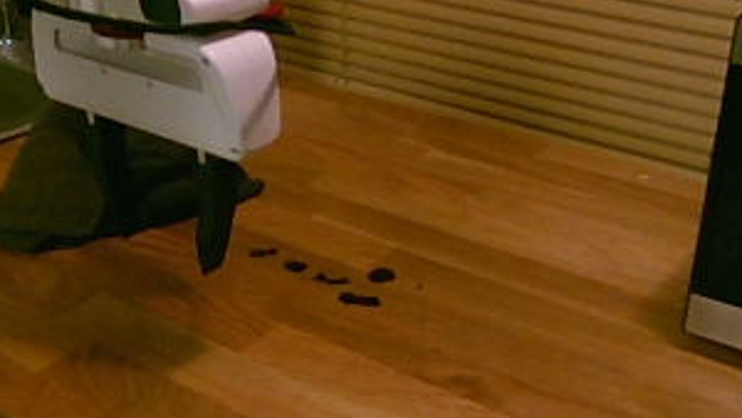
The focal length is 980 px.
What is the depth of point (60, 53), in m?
0.65
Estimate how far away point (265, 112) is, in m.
0.58
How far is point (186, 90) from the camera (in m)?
0.59
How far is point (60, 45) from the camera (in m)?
0.65
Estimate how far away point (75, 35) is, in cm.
63.8
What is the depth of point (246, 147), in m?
0.58
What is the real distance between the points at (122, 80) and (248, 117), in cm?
10.4
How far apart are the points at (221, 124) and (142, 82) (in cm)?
7.0
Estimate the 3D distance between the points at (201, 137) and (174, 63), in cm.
4.6
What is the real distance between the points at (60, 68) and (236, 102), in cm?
16.8
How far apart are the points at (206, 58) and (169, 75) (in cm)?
5.1
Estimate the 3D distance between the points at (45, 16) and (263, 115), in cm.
18.0
